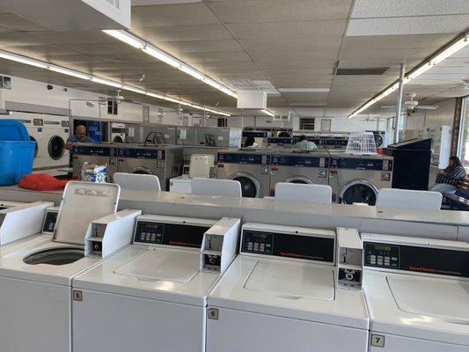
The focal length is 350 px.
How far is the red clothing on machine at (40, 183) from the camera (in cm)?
254.7
